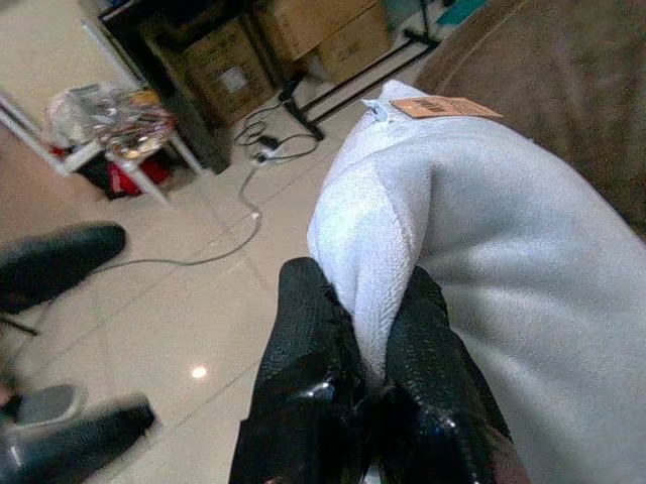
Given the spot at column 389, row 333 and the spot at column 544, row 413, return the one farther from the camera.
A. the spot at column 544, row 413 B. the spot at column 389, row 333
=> A.
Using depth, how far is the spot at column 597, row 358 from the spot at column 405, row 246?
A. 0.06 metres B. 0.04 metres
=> A.
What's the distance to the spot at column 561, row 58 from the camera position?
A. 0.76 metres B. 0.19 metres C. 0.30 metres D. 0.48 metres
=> D.
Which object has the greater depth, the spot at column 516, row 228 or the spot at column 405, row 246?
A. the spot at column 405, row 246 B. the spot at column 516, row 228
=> B.
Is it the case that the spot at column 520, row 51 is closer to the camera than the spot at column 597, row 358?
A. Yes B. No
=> B.
